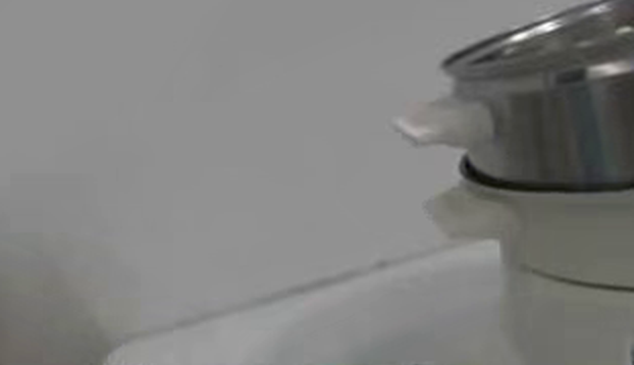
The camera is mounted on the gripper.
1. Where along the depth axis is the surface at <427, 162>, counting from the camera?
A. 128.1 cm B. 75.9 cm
B.
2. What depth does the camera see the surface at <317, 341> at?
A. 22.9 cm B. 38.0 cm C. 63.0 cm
C.
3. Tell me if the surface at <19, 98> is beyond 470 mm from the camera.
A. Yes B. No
A.
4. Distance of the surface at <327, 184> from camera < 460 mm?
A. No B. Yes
A.
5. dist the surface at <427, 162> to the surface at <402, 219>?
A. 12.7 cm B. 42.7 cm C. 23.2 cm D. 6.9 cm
D.
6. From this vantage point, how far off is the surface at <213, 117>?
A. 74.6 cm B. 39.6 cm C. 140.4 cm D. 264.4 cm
A.
